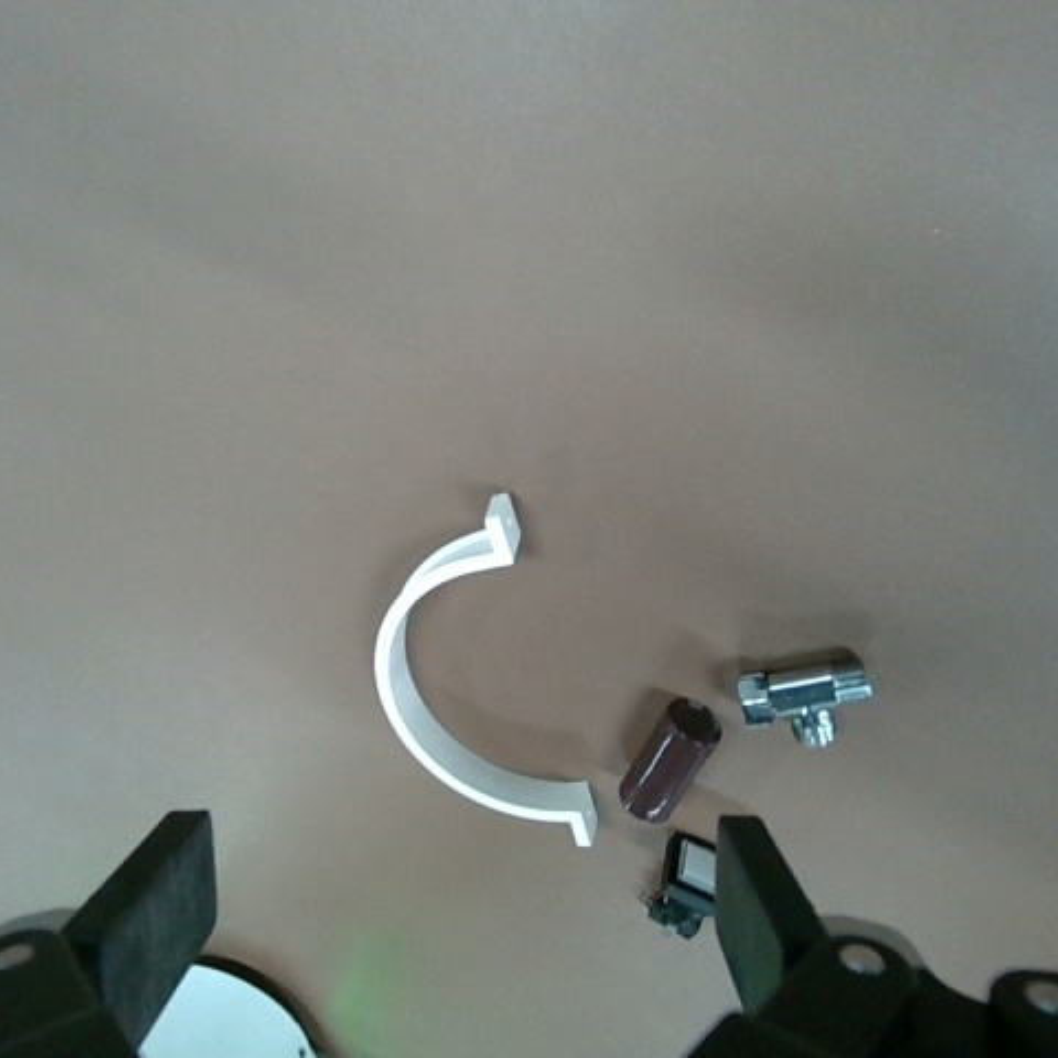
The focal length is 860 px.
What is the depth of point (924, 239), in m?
0.315
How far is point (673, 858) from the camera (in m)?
0.457
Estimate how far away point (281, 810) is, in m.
0.529
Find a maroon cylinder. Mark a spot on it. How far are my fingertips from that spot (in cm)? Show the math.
Where the fingertips would meet: at (464, 861), depth ≈ 16.4 cm
Maroon cylinder: at (684, 737), depth ≈ 40.8 cm
Ahead = object depth - fingertip depth = 40.8 - 16.4 = 24.4 cm
Right of the fingertips ≈ 9.0 cm
Down from the fingertips ≈ 3.3 cm
Distance = sqrt(ahead^2 + right^2 + down^2) = sqrt(24.4^2 + 9.0^2 + 3.3^2) = 26.2 cm
